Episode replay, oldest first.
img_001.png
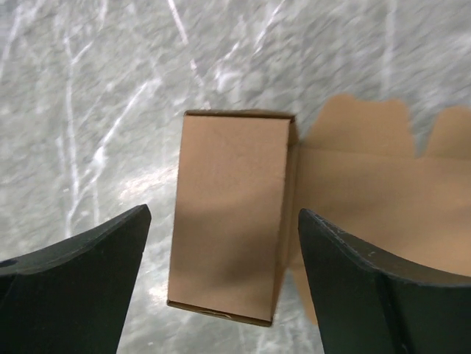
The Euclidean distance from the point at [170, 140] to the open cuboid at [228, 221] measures 138 millimeters.
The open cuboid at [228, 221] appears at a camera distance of 150 millimeters.
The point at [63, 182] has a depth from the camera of 275 millimeters.
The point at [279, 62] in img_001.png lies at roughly 253 millimeters from the camera.
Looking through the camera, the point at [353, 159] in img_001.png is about 246 millimeters away.
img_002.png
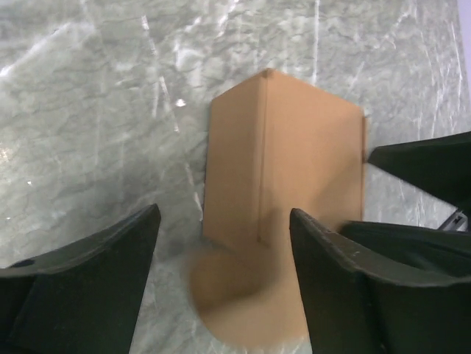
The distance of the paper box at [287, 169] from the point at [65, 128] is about 132 millimeters.
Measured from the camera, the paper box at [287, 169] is 173 millimeters away.
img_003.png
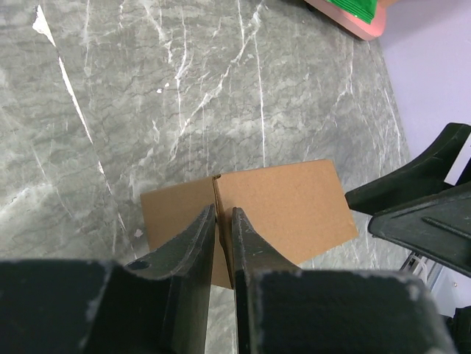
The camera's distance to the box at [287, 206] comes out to 176 millimeters.
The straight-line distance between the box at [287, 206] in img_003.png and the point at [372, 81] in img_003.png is 466 millimeters.
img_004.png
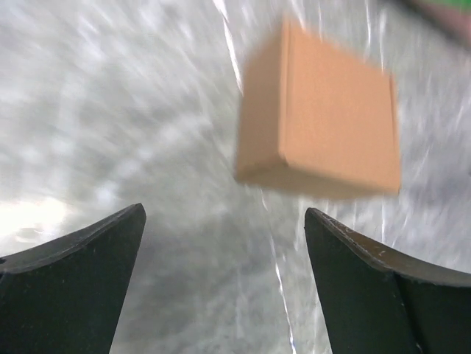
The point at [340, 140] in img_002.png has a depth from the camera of 205 millimeters.
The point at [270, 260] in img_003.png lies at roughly 80 millimeters from the camera.
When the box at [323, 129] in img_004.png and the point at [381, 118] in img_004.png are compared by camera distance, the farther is the point at [381, 118] in img_004.png.
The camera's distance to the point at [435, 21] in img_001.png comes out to 239 millimeters.
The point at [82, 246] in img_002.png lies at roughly 90 millimeters from the camera.
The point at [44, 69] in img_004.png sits 176 millimeters from the camera.
